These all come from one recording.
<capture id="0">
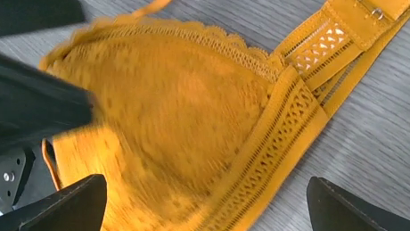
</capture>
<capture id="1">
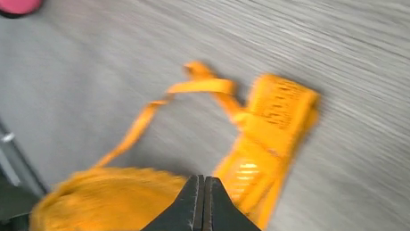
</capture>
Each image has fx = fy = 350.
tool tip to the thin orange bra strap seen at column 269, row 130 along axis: 5.1 centimetres
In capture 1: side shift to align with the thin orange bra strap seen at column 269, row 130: right: 3.6 centimetres
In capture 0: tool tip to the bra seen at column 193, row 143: 3.0 centimetres
